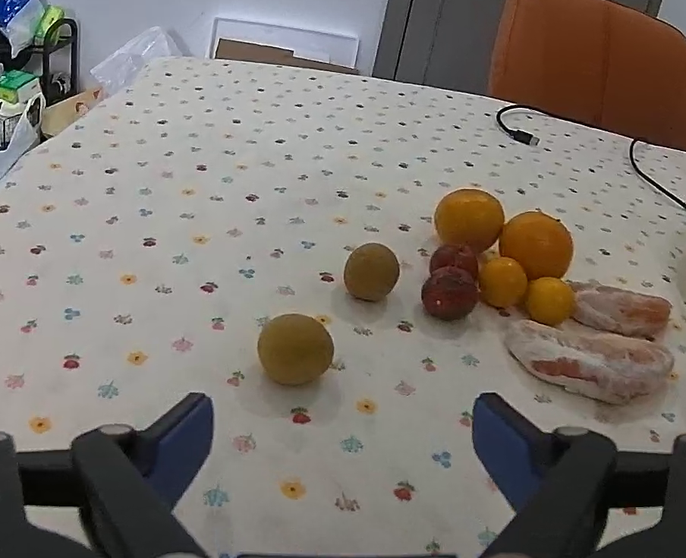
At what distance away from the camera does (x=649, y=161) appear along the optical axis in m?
0.551

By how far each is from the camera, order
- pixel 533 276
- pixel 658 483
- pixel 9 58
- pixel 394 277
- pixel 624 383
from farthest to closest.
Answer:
pixel 9 58, pixel 533 276, pixel 394 277, pixel 624 383, pixel 658 483

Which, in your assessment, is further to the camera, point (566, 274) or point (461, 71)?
point (461, 71)

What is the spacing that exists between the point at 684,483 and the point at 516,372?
0.170 metres

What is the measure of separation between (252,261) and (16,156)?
4.941ft

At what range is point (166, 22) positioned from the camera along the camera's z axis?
5.369 feet

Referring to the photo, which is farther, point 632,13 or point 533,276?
point 632,13

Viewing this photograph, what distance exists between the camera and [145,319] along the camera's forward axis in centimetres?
22.6

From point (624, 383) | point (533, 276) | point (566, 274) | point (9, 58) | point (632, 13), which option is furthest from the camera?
point (9, 58)

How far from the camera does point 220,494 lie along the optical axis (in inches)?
6.61

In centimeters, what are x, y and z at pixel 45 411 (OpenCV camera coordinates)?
(-10.5, 4.7, 17.6)

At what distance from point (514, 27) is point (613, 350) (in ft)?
1.789

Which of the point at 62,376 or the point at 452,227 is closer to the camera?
the point at 62,376

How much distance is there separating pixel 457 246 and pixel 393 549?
0.531ft

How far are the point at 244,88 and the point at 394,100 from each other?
0.144 m

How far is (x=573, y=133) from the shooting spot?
56.2 centimetres

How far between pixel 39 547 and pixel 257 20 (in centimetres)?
181.2

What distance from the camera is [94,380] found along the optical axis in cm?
19.3

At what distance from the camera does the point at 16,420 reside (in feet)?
0.554

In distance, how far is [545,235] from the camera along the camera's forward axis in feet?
0.922

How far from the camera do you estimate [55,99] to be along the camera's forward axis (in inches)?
63.72

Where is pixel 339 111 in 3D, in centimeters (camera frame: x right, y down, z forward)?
(-0.3, -14.3, 47.0)

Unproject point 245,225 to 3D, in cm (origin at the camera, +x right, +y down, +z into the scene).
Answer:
(-5.2, -2.9, 29.8)
